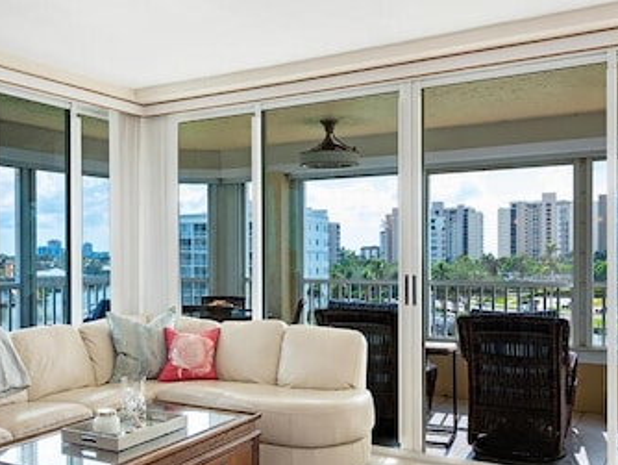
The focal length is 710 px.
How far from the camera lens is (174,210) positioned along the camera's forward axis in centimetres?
591

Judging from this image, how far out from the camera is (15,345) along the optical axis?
4.25 meters

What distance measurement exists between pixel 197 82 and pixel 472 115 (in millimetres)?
2075

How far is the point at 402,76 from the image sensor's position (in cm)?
477

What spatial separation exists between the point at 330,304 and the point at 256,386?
1016mm

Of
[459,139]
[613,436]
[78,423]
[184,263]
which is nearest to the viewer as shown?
[78,423]

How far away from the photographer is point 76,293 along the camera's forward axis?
5.37 metres

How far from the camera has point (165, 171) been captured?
5928mm

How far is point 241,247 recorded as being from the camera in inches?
222

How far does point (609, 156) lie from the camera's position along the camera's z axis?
167 inches

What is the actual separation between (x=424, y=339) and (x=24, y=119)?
3.24 metres

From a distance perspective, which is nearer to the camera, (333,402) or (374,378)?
(333,402)

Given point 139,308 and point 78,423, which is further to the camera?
point 139,308

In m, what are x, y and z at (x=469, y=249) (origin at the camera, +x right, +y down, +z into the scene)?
(1.07, 0.12, 4.82)

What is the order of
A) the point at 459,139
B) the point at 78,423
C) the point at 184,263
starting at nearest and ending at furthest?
the point at 78,423, the point at 459,139, the point at 184,263

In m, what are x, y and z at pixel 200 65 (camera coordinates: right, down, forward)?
(-0.78, -1.18, 5.06)

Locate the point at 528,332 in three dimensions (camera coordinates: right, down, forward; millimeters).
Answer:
(1326, 611, 4330)

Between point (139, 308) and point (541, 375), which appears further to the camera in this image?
point (139, 308)

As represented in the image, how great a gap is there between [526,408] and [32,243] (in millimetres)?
3556

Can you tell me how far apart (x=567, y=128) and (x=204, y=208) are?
283 cm

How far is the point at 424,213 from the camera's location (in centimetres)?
485

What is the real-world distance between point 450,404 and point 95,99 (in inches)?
142

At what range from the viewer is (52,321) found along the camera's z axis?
523 centimetres
